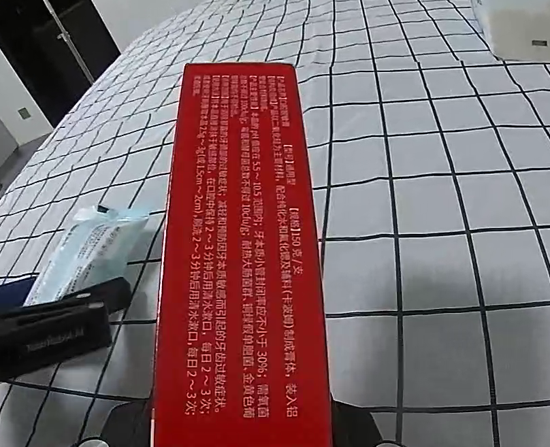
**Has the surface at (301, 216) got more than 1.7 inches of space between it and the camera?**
yes

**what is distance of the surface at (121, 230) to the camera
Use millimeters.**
Maybe 248 millimeters.

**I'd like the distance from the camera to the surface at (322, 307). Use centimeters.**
Approximately 8.9 centimeters.

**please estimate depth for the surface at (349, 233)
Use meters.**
0.224 meters or so.

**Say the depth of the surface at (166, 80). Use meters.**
It's 0.507 meters away.

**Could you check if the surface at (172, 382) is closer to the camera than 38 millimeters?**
no

